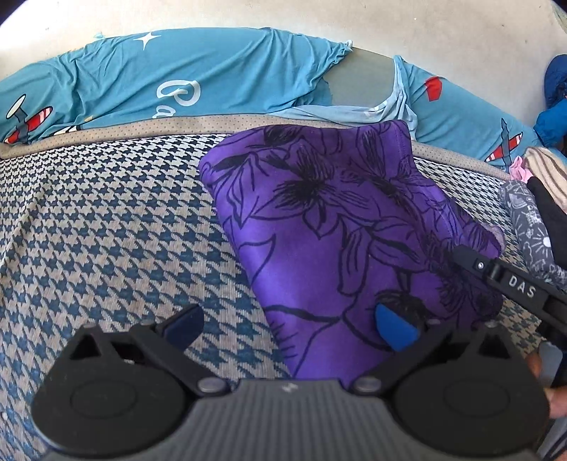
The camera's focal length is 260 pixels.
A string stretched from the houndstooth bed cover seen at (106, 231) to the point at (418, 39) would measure 66.5 centimetres.
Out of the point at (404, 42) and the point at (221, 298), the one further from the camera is the point at (404, 42).
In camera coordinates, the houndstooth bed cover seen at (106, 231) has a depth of 21.8 centimetres.
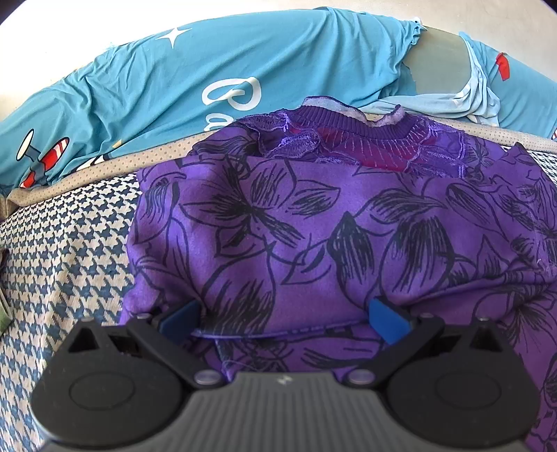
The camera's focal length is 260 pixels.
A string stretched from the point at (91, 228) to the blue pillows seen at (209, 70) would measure 23.5 centimetres.
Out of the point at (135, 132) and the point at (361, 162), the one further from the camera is the point at (135, 132).
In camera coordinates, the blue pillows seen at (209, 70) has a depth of 26.7 centimetres.
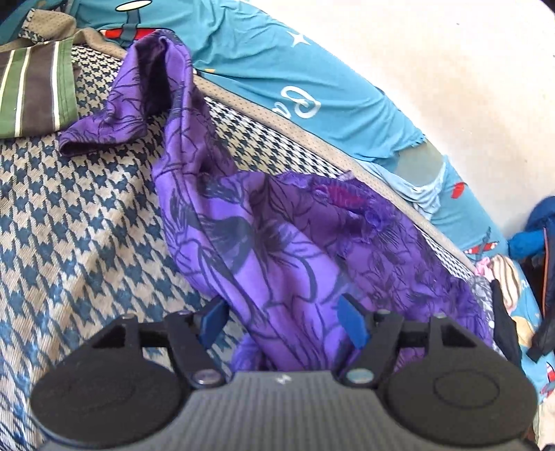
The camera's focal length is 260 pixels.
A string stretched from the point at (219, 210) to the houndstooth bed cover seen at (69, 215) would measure 12.5 centimetres.
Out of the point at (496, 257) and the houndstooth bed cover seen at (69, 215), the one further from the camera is the point at (496, 257).
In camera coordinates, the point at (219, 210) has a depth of 18.5 centimetres.
